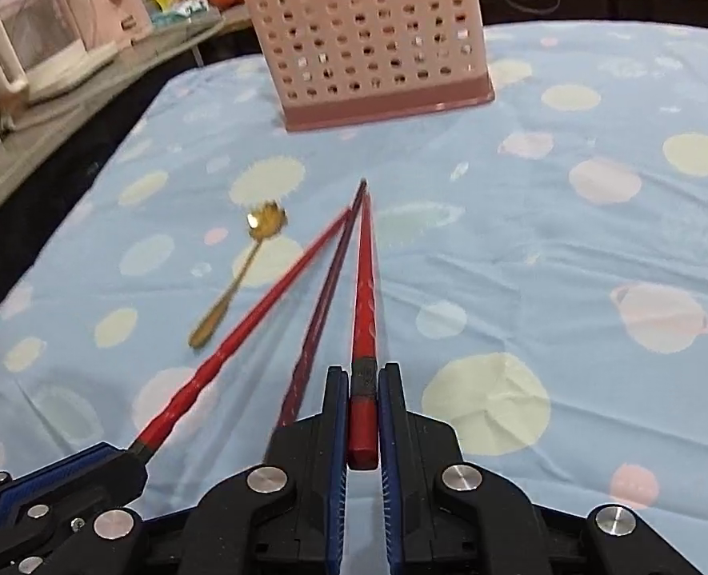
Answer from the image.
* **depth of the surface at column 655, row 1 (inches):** 24.2
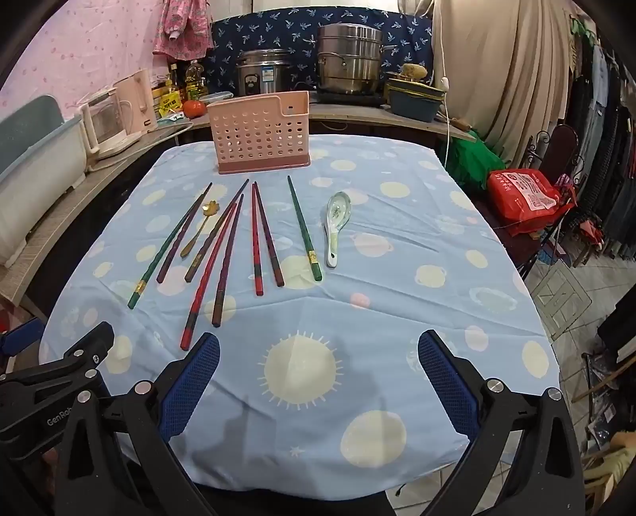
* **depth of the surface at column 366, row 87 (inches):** 31.4
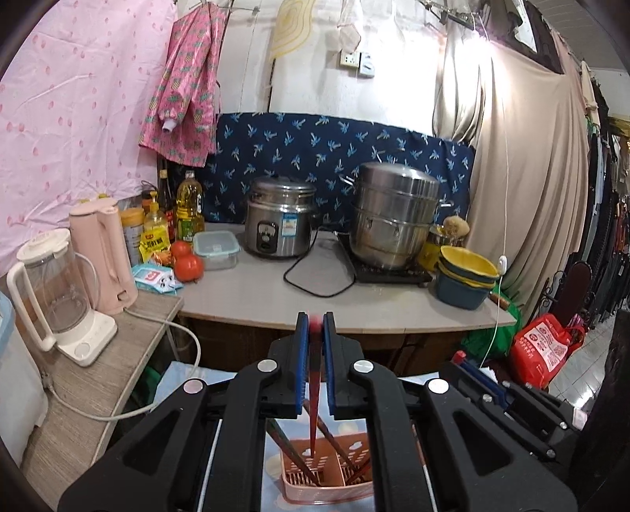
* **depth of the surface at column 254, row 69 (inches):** 33.6
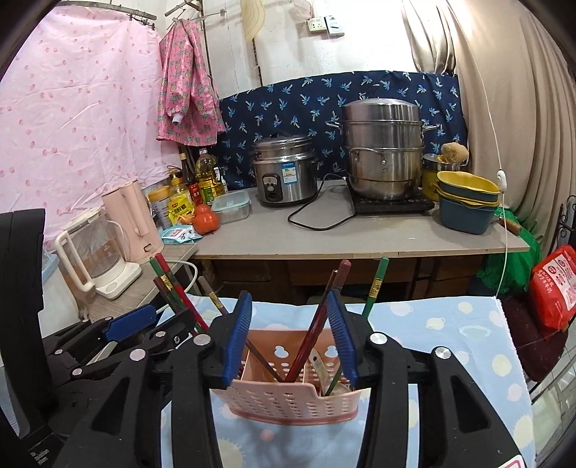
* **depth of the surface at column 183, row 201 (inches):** 31.2
